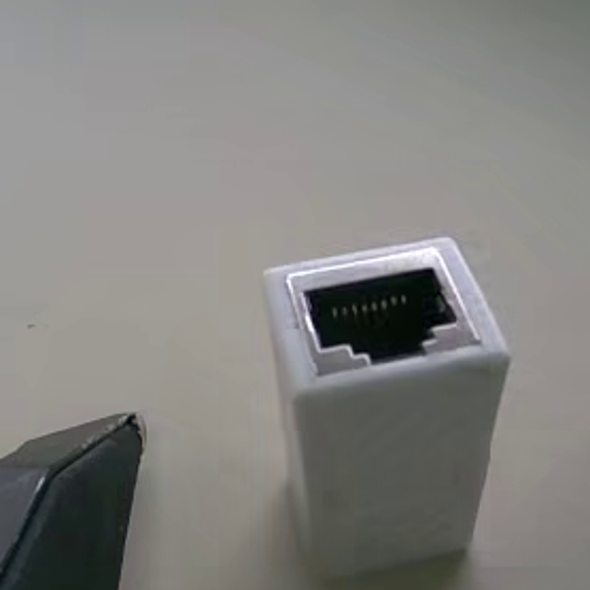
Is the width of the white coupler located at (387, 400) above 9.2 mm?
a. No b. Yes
b. Yes
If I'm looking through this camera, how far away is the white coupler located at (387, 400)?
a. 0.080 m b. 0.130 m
a. 0.080 m
